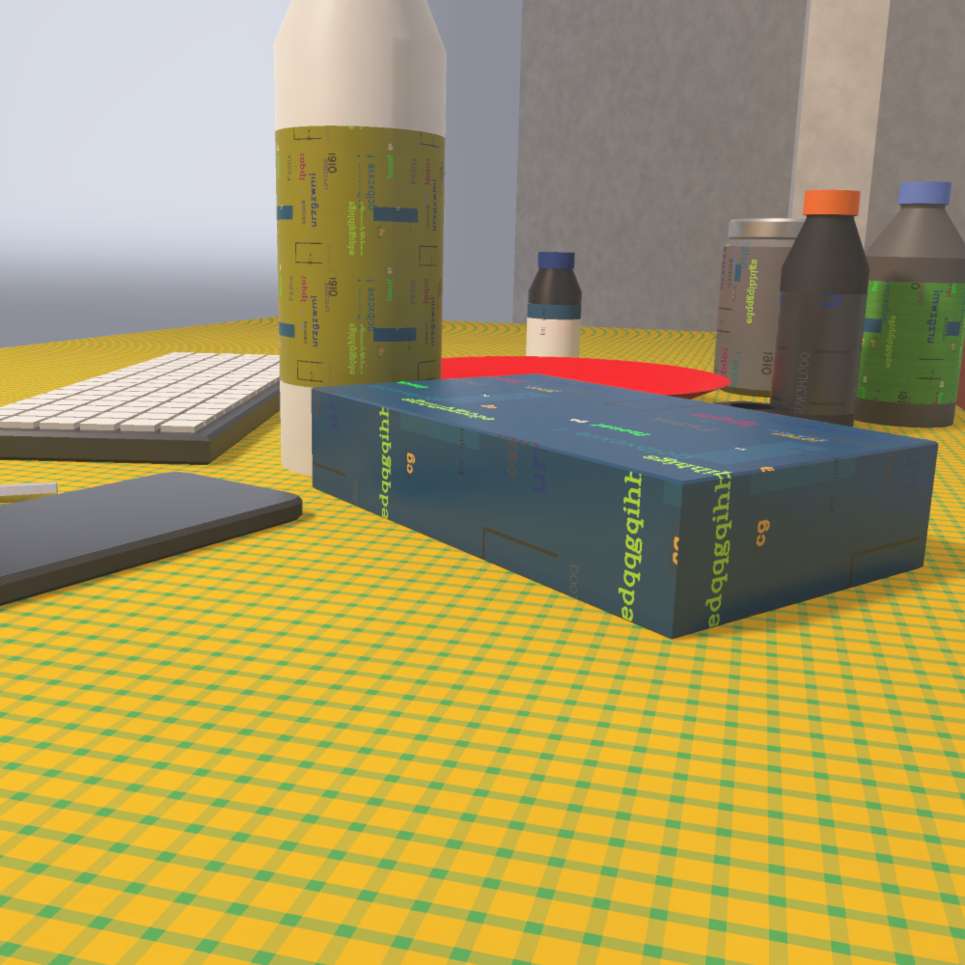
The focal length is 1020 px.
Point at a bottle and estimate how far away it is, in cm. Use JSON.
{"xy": [822, 312], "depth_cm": 56.8}
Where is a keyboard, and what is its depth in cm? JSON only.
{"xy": [147, 412], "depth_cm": 51.6}
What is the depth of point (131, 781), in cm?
19.4
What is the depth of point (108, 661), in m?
0.249
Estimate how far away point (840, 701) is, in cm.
23.8
